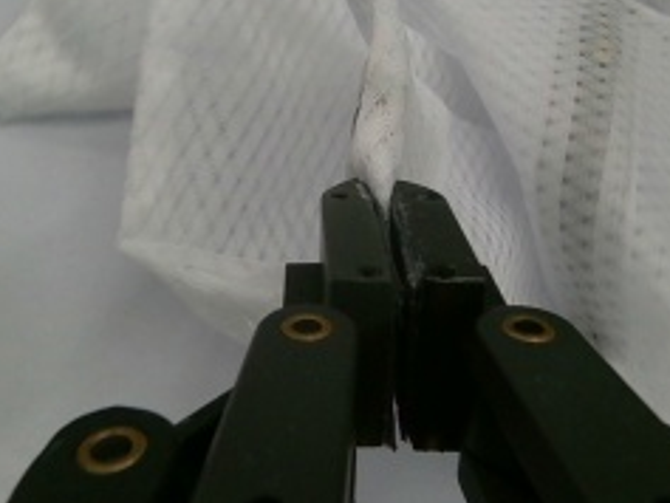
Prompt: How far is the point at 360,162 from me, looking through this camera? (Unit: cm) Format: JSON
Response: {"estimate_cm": 14.6}

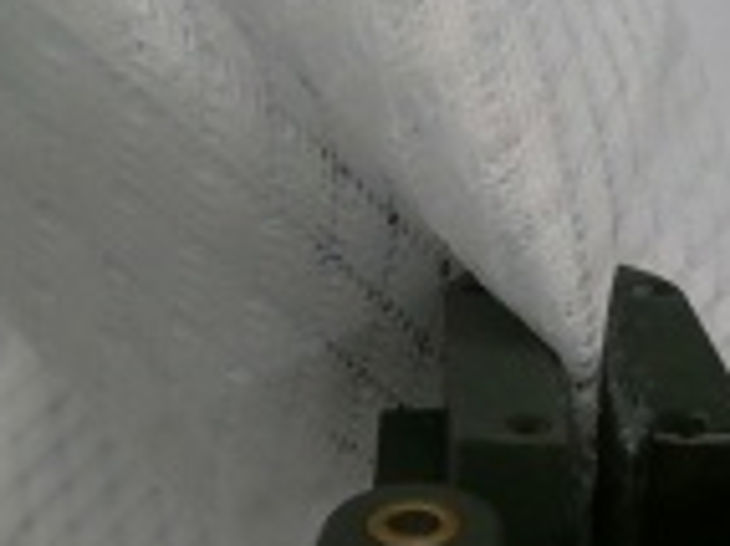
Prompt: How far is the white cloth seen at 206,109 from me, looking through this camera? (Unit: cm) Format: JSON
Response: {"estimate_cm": 10.8}

